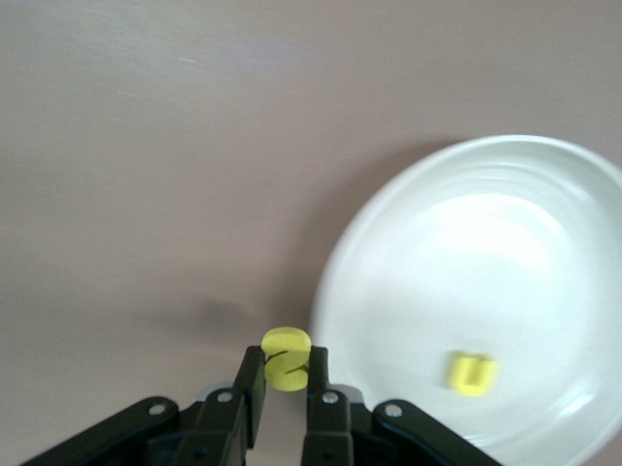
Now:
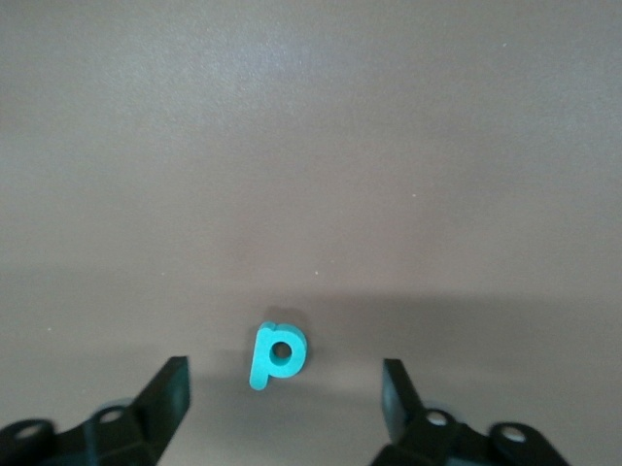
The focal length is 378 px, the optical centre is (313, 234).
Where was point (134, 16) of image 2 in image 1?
out of view
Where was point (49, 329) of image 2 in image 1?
out of view
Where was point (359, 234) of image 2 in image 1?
out of view
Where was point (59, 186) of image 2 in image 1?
out of view
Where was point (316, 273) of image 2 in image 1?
out of view
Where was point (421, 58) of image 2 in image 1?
out of view
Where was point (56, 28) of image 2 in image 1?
out of view
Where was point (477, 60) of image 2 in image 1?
out of view
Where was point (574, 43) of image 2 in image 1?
[66, 240]
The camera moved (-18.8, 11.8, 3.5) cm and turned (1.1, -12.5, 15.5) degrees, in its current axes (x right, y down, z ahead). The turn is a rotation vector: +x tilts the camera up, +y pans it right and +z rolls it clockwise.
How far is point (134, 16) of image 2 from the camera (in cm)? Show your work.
Match in image 1: out of view, so can't triangulate
Depth by eye: about 17.0 cm
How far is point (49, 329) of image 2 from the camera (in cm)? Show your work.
Match in image 1: out of view, so can't triangulate
Depth by eye: about 18.9 cm
